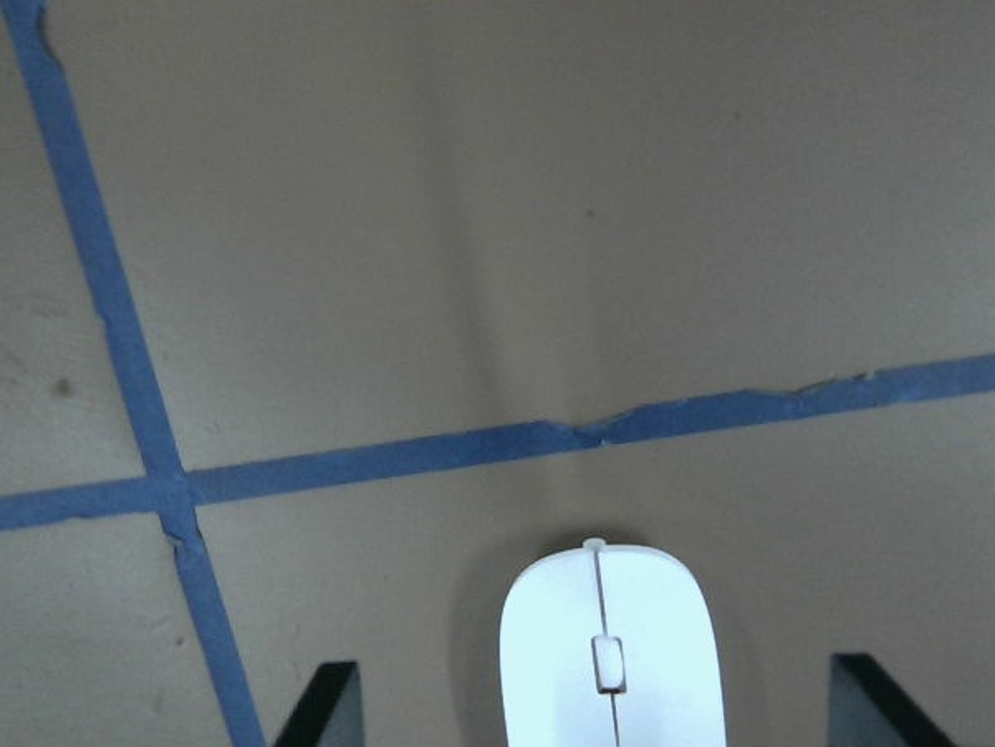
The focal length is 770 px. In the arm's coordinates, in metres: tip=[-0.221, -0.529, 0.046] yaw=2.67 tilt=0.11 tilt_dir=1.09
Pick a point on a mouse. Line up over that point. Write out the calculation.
Mouse: pixel (613, 698)
Where the gripper would land: (579, 591)
Gap right in the picture ≈ 0.007 m
Gap up in the picture ≈ -0.028 m
Picture right, in the arm's axes = (cos(yaw), sin(yaw)) = (cos(2.67), sin(2.67)) = (-0.891, 0.454)
Picture up, in the arm's axes = (-sin(yaw), cos(yaw)) = (-0.454, -0.891)
Move = gap right · picture right + gap up · picture up = 0.007 · (-0.891, 0.454) + (-0.028) · (-0.454, -0.891) = (0.006, 0.028) m
New position = tip + move = (-0.221, -0.529) + (0.006, 0.028) = (-0.215, -0.501) m
Distance to move = √(0.006² + 0.028²) = 0.029 m
Lined up before the move (within 0.02 m)? 0.029 ≥ 0.02, so no
